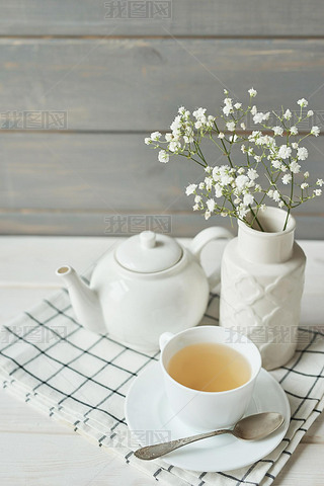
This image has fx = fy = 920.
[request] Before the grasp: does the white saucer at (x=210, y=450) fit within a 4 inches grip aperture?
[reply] No
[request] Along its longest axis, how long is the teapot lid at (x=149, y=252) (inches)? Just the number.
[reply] 2.9
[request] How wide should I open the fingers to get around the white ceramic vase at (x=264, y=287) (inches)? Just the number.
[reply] 3.4
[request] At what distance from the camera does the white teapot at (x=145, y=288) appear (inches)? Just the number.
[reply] 39.9
